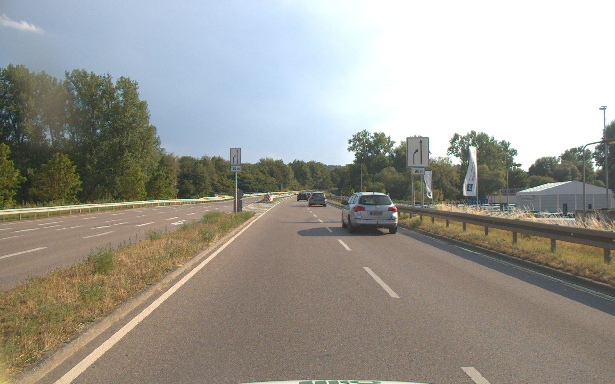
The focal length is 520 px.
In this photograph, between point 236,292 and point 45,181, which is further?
point 45,181

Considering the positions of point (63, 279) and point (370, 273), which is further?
point (370, 273)

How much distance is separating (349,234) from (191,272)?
9.78 m

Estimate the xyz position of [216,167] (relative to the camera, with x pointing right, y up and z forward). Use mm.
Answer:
(-5277, 1120, 28363)

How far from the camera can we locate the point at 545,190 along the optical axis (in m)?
76.7

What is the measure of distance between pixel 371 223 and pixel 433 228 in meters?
2.92

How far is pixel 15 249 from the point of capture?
1515 cm

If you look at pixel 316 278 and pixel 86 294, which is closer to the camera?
pixel 86 294

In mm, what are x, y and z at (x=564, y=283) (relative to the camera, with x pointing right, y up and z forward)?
(4298, -1533, 8808)

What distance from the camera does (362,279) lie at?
30.0ft

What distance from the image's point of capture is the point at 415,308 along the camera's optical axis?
6884 millimetres

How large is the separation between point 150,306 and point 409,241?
10536mm

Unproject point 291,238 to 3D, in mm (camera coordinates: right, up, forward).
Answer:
(-684, -1548, 16997)

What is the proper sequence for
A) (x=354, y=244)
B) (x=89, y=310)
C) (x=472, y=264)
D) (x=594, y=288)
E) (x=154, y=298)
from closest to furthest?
(x=89, y=310)
(x=154, y=298)
(x=594, y=288)
(x=472, y=264)
(x=354, y=244)

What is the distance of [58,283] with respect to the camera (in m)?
7.50

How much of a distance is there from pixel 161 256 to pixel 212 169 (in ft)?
60.5

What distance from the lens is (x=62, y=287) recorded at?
7.37m

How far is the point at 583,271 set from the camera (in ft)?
30.0

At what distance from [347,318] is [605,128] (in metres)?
44.7

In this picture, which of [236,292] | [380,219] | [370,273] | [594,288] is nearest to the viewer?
[236,292]

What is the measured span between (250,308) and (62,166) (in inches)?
2744

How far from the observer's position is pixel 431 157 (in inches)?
1131

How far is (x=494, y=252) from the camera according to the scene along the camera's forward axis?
12733 millimetres
